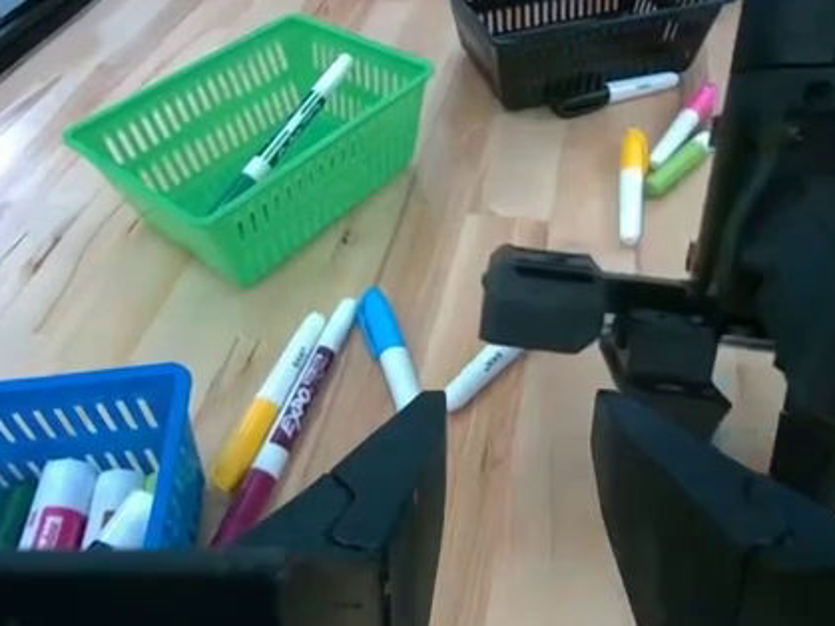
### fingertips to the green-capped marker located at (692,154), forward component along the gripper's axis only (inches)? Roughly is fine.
Around 10 in.

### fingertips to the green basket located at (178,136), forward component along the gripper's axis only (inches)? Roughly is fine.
Around 10 in.

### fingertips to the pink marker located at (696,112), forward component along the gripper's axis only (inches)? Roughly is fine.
Around 12 in.

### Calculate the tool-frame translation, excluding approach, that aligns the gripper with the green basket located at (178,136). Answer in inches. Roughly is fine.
7 in to the left and 1 in up.

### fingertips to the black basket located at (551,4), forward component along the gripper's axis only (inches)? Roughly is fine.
Around 16 in.

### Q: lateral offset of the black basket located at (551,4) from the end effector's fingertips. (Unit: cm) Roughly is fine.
5 cm to the right.

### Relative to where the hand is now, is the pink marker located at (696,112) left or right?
Right.

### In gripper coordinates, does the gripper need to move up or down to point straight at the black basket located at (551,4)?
Up.

